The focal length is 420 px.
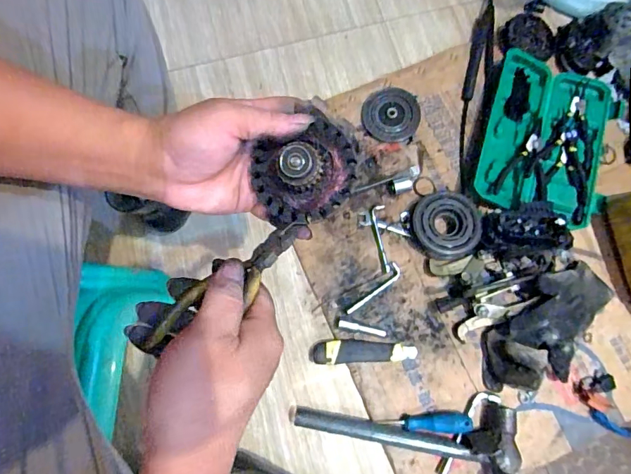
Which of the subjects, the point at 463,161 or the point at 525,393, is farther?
the point at 463,161

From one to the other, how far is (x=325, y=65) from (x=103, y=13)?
0.540m

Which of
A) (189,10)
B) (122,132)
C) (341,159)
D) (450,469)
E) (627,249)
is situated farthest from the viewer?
(189,10)

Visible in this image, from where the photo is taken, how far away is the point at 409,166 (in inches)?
30.09

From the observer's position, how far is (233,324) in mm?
236

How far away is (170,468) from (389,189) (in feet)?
2.023

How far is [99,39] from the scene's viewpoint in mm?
362

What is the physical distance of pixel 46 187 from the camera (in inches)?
13.71

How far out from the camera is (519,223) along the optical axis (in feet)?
2.214

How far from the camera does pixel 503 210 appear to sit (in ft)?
2.318

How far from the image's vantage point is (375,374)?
0.688 metres

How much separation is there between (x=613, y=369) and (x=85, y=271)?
2.625 feet

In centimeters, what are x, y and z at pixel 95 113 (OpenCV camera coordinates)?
(-14.7, -8.3, 28.2)

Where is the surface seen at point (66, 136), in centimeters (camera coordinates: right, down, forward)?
(-16.6, -6.7, 28.1)

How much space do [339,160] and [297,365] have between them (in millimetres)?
476

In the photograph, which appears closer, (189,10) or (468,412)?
(468,412)

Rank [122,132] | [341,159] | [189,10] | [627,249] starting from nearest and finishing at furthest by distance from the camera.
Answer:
[122,132], [341,159], [627,249], [189,10]

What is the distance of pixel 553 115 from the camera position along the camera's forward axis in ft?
2.560

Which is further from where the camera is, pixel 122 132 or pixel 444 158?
pixel 444 158

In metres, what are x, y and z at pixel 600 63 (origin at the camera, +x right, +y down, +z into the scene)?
(0.544, -0.330, 0.813)

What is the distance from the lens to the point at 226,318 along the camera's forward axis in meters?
0.236

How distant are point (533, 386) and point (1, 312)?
0.651 meters

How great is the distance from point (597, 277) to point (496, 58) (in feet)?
1.482
